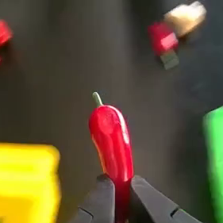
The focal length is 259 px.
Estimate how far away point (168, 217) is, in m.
0.069
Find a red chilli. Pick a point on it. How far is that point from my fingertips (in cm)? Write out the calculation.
Where the fingertips would meet: pixel (126, 187), depth ≈ 10.9 cm
Red chilli: pixel (111, 147), depth ≈ 10.2 cm
Forward = object depth - fingertip depth = 10.2 - 10.9 = -0.7 cm
Right of the fingertips ≈ -0.7 cm
Down from the fingertips ≈ -1.7 cm
Total distance = √(forward² + right² + down²) = √((-0.7)² + (-0.7)² + (-1.7)²) = 2.0 cm
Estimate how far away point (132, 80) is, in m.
0.269
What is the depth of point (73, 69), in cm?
29.1
